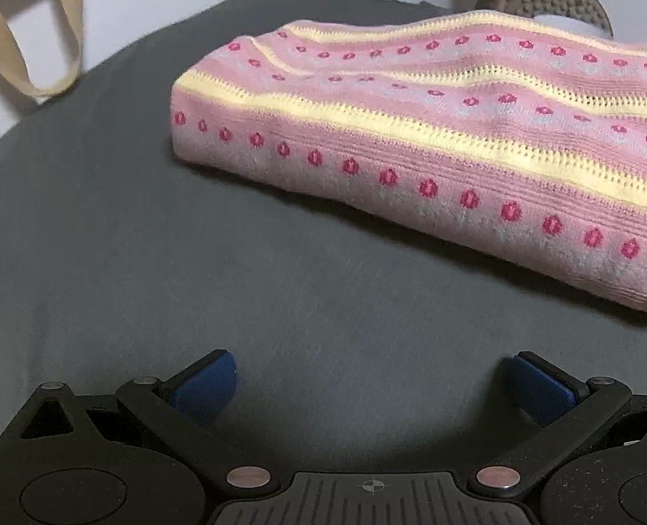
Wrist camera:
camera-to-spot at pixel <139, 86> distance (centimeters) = 33
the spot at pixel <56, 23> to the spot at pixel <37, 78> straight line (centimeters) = 6
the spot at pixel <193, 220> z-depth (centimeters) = 21
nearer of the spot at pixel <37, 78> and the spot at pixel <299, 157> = spot at pixel <299, 157>
